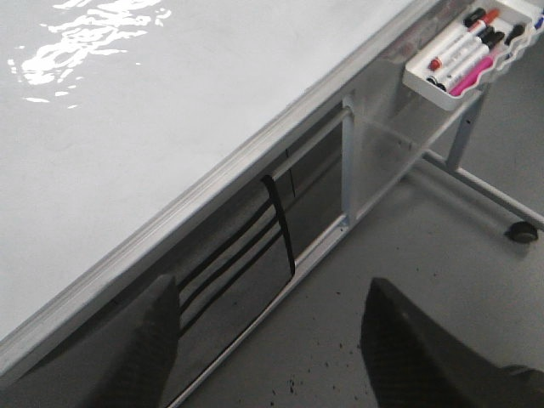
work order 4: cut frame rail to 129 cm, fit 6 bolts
Which is the far one, point <88, 189> or the caster wheel at pixel <521, 230>? Answer: The caster wheel at pixel <521, 230>
Who's closer to the camera, point <246, 273> or point <170, 30>? Answer: Point <170, 30>
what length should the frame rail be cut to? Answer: the frame rail should be cut to 129 cm.
between point <3, 261> and point <380, 41> which is further from camera Answer: Point <380, 41>
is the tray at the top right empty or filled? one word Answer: filled
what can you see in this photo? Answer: whiteboard, markers, tray, metal frame, wheel, grey floor
Please identify which of point <160, 329> and point <263, 271> is nearest the camera. Answer: Point <160, 329>
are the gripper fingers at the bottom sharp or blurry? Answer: they look dark and blurry.
